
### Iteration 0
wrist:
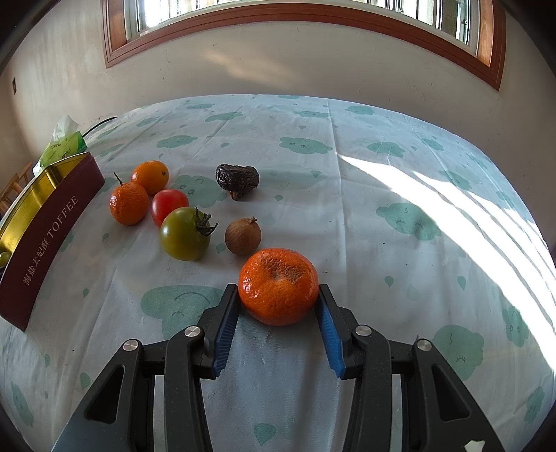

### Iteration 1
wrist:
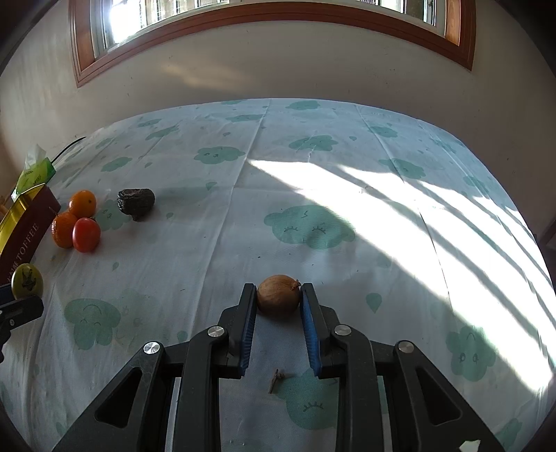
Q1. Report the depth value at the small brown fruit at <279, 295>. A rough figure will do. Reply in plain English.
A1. The small brown fruit at <279, 295> sits about 11 centimeters away.

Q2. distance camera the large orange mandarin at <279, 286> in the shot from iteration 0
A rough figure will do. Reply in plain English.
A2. The depth is 10 centimeters.

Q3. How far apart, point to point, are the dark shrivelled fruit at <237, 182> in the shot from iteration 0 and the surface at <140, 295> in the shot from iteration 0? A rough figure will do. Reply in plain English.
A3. About 11 centimeters.

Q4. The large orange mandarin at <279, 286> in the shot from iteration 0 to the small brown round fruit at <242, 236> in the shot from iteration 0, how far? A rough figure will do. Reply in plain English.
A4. It comes to 5 centimeters.

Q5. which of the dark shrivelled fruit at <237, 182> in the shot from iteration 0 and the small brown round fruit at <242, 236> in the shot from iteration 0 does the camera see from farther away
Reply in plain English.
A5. the dark shrivelled fruit

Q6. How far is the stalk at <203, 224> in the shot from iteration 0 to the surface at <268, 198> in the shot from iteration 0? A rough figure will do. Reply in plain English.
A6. Roughly 7 centimeters in a straight line.

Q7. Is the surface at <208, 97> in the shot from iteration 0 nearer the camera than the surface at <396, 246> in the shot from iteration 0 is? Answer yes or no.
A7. No

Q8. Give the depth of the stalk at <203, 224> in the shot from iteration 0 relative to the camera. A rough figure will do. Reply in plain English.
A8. I'd say 13 centimeters.

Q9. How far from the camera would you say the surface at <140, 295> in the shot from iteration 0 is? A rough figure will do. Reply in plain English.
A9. Roughly 12 centimeters from the viewpoint.

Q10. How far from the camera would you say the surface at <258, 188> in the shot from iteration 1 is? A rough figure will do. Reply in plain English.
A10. The depth is 20 centimeters.

